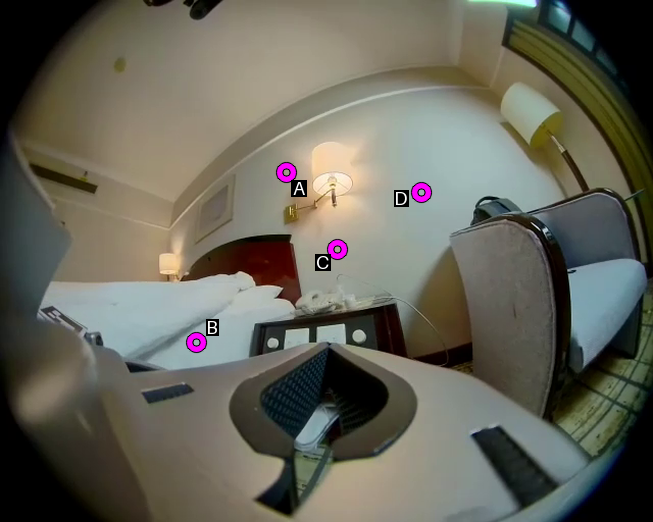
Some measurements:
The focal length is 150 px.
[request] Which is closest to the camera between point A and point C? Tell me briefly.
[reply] Point C, I think.
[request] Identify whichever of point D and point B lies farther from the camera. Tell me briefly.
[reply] I'd go with point D.
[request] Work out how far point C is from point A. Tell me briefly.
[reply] Around 32.9 inches, point to point.
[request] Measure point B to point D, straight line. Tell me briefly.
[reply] 49.4 inches
